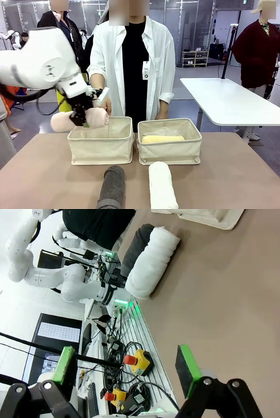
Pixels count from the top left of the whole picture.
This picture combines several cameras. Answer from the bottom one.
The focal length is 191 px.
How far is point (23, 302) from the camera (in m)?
3.77
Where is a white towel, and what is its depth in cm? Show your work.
Position in the image: (153, 261)
Opposite edges: (134, 296), (168, 231)
Span in pixels = sqrt((168 - 134)**2 + (296 - 231)**2) = 73 px
Real span ~ 21.0 cm
Depth = focal length * real span / span in pixels = 191 * 21.0 / 73 = 54.9 cm
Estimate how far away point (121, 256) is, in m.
1.10
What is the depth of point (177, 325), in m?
0.42
